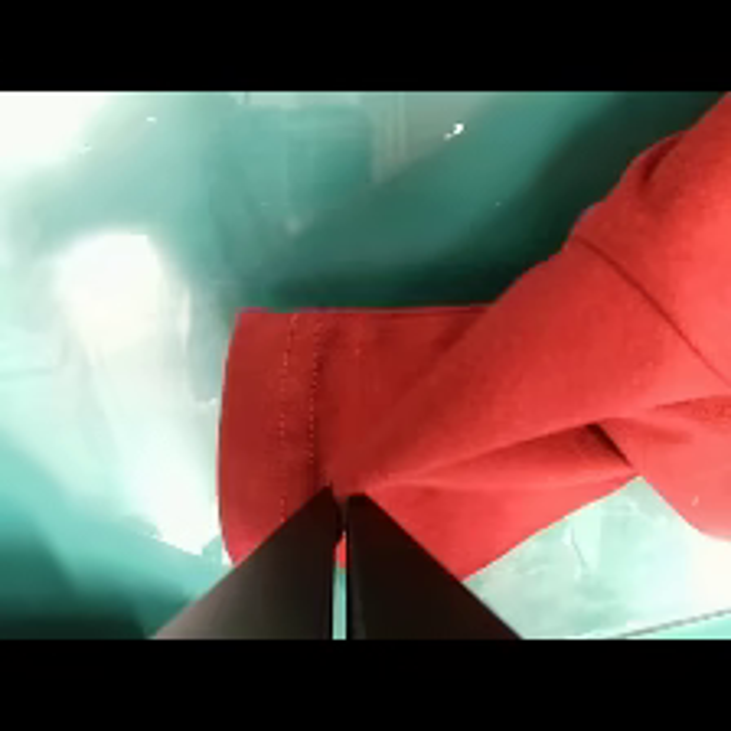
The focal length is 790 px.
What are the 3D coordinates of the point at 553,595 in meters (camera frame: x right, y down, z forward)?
(0.081, 0.083, 0.298)

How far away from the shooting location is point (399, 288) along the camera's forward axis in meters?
0.211

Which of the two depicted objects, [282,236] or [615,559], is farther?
[615,559]

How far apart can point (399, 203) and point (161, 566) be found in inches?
5.64

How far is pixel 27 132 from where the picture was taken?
181mm

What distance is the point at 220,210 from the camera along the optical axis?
19.3 cm

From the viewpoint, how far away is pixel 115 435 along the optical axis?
227 mm

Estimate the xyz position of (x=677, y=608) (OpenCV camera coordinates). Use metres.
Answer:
(0.135, 0.093, 0.315)

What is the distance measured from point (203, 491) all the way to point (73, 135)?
0.112 metres

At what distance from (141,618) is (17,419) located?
0.091 meters

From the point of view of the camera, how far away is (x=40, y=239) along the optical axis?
0.628 ft

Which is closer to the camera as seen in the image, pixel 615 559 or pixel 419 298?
pixel 419 298

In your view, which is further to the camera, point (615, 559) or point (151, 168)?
point (615, 559)

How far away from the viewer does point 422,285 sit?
0.211m

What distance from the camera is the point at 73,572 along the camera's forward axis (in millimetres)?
255

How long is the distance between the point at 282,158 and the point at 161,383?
7.2cm

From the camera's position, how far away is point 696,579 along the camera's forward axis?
308 millimetres

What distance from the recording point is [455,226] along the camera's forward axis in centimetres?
20.3

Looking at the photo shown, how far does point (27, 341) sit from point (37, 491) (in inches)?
2.06

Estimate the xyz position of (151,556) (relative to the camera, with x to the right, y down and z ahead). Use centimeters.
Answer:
(-6.2, 5.8, 25.6)

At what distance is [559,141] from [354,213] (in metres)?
0.054
